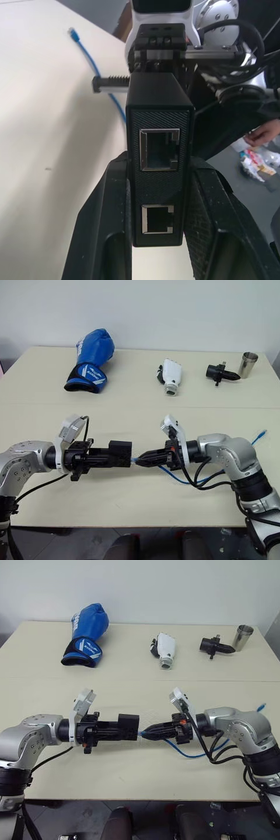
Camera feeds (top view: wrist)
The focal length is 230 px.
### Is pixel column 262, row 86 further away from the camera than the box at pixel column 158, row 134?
Yep

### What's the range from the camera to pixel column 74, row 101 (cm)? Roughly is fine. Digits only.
30

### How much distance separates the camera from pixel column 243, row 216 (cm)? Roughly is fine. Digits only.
6

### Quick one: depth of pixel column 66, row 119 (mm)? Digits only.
266

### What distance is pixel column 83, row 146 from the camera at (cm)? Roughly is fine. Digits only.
25

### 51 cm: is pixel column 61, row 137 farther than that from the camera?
Nope

